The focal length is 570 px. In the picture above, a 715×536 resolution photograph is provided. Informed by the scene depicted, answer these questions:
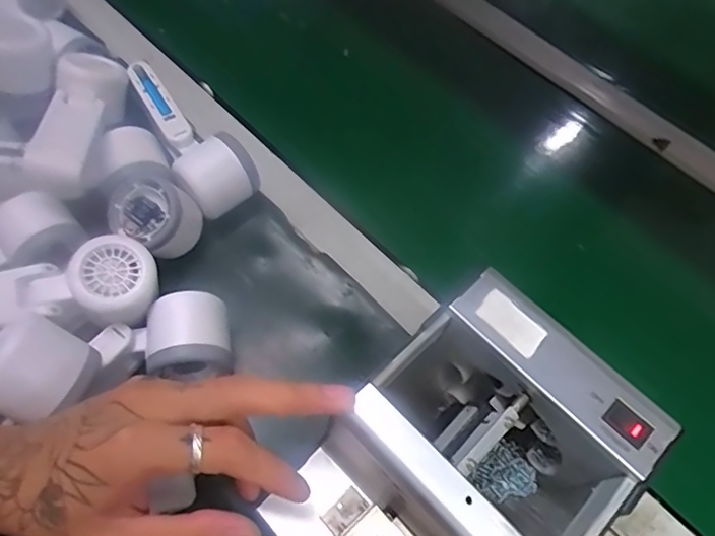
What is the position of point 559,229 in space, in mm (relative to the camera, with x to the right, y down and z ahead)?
(559, -106, 1636)

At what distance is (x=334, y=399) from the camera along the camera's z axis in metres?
0.272

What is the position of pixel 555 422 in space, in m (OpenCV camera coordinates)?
(0.106, 0.083, 0.315)

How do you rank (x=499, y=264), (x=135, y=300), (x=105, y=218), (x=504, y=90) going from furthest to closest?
1. (x=499, y=264)
2. (x=504, y=90)
3. (x=105, y=218)
4. (x=135, y=300)

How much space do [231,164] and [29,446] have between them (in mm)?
263

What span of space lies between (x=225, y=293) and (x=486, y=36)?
0.635m

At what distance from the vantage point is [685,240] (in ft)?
5.184

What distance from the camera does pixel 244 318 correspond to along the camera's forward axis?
0.463m

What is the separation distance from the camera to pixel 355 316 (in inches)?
17.83

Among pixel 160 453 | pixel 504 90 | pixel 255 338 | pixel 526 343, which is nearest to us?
pixel 160 453

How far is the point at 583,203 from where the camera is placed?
5.178 feet

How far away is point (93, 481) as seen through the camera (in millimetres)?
241

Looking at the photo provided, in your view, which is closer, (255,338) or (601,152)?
(255,338)

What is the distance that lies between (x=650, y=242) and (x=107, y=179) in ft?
5.025

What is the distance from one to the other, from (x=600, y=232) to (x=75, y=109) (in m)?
1.494

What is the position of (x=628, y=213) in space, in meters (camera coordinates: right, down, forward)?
(0.717, -0.145, 1.576)

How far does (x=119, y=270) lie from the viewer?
36.7 centimetres

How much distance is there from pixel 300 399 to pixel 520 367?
11.5 cm

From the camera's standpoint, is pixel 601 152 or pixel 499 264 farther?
pixel 499 264

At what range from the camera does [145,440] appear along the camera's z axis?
0.245 m

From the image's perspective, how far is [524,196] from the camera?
5.136 feet

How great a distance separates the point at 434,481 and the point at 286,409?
76 mm

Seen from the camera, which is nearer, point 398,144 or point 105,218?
point 105,218
